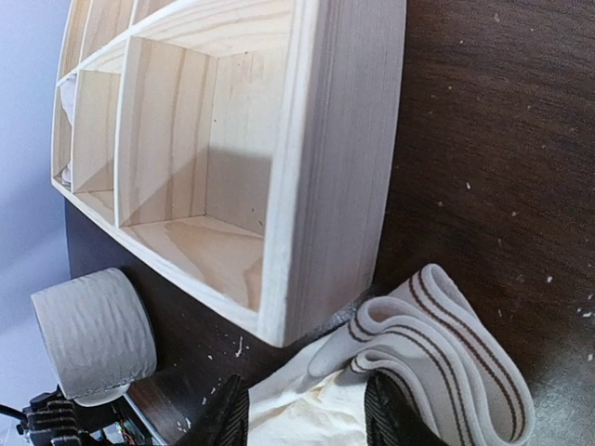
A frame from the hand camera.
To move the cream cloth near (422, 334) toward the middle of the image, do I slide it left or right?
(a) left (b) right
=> a
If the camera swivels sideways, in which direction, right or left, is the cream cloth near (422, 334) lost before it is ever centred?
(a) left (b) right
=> a
